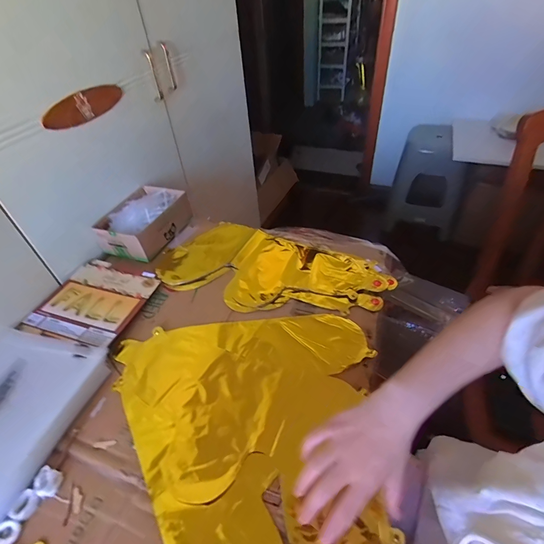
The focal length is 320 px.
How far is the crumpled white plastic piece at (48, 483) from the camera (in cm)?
38.7
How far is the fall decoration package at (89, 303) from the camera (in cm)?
59.4
